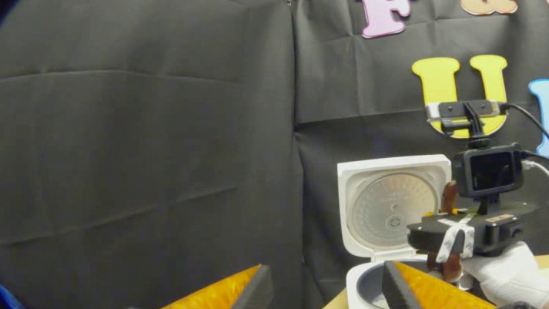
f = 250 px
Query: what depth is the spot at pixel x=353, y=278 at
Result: Looking through the camera, the spot at pixel x=353, y=278 is about 18.5 inches away.
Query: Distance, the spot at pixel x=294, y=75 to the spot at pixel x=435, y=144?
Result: distance from the spot at pixel x=294, y=75 to the spot at pixel x=435, y=144 is roughly 29.4 inches
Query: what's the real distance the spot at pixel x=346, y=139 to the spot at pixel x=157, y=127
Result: The real-world distance between the spot at pixel x=346, y=139 and the spot at pixel x=157, y=127 is approximately 28.6 inches.
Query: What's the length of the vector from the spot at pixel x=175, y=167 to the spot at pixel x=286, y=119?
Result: The segment joining the spot at pixel x=175, y=167 and the spot at pixel x=286, y=119 has a length of 22.1 inches.
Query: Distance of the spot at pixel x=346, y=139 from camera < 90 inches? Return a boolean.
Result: True
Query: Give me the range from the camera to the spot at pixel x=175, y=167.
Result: In this image, the depth of the spot at pixel x=175, y=167 is roughly 28.9 inches.
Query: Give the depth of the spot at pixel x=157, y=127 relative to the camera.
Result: The camera depth at the spot at pixel x=157, y=127 is 27.5 inches.
